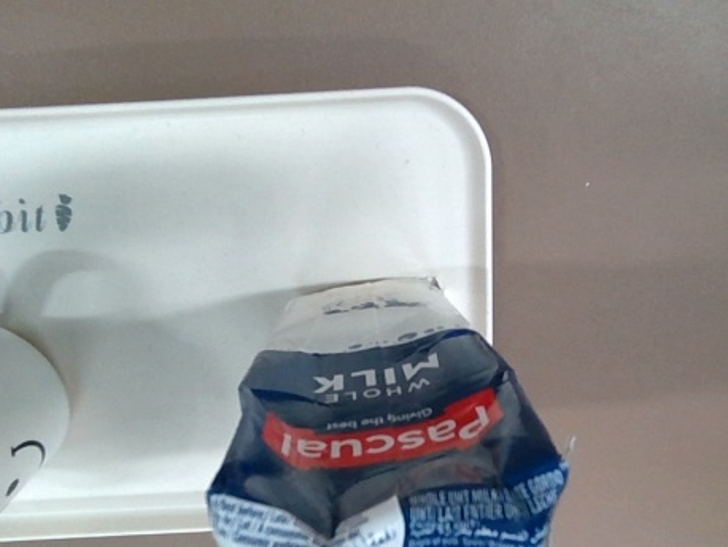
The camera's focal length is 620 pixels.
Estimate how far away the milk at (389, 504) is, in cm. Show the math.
True size ≈ 6.8 cm
Edges: (207, 504), (555, 504)
Apparent size = 555 − 207 = 348 px
Distance = focal length × true size / apparent size = 620 × 6.8 / 348 = 12.1 cm
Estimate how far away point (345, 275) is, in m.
0.287
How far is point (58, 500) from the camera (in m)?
0.335
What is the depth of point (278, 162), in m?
0.266
